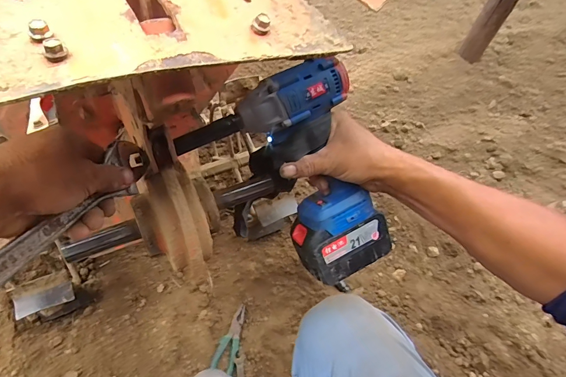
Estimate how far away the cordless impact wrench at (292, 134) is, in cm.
44.5
